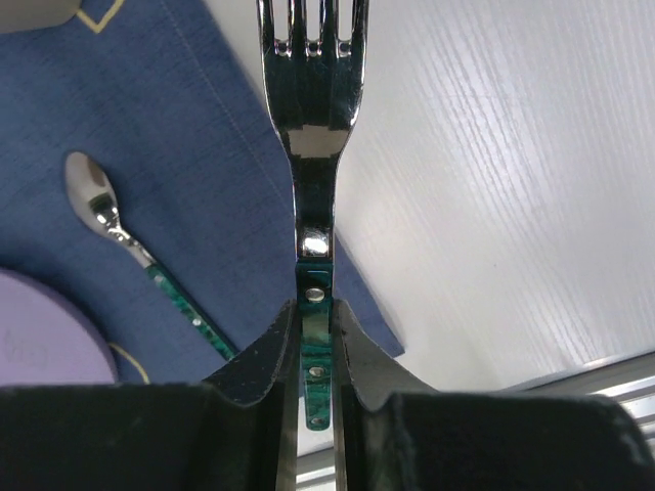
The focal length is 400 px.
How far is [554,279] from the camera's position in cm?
28.5

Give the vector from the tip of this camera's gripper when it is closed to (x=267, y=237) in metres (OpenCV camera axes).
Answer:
(-0.040, -0.028, 0.142)

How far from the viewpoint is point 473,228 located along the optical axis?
27.5 cm

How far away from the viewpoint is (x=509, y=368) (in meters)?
0.321

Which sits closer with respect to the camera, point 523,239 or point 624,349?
point 523,239

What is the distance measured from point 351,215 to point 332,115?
17.2 cm

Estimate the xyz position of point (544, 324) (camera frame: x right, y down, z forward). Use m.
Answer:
(0.165, 0.057, 0.301)

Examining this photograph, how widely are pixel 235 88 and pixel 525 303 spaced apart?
9.93 inches

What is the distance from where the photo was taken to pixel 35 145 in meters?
0.282

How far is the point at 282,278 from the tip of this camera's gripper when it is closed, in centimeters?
15.8

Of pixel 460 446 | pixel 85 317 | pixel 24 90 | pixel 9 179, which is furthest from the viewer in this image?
pixel 85 317

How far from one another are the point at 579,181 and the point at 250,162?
0.705 feet

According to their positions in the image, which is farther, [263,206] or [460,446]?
[263,206]

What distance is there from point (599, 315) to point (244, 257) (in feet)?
0.873

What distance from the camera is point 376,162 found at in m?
0.264

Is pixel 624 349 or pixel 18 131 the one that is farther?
pixel 624 349

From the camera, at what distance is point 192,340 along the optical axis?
0.339m

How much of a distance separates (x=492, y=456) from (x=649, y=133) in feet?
0.953

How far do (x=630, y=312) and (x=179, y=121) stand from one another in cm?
34.6

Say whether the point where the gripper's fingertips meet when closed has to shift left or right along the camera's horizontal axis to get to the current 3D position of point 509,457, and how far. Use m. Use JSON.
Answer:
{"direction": "right", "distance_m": 0.018}

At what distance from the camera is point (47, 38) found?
25.1 cm

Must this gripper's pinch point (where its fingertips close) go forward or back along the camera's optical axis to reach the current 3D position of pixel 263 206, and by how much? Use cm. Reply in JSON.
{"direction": "forward", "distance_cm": 13.2}

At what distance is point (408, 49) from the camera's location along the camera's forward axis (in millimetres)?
235

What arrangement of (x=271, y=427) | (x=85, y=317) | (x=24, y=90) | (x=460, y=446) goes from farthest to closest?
1. (x=85, y=317)
2. (x=24, y=90)
3. (x=271, y=427)
4. (x=460, y=446)

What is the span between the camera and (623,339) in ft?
0.982

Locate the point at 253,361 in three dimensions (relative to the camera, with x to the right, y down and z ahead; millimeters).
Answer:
(-16, 24, 87)

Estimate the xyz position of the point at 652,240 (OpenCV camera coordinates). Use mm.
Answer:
(218, -5, 266)
